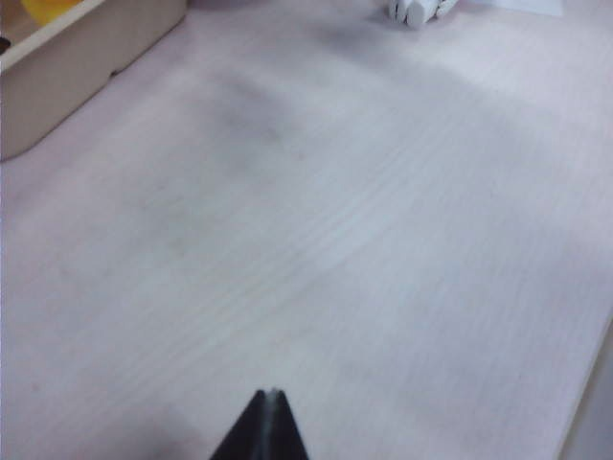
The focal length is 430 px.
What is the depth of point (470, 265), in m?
0.163
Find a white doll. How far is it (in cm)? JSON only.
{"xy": [418, 16], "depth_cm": 24.1}
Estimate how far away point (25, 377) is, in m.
0.137
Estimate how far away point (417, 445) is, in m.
0.130
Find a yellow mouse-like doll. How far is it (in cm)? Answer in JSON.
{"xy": [43, 13], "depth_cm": 21.6}
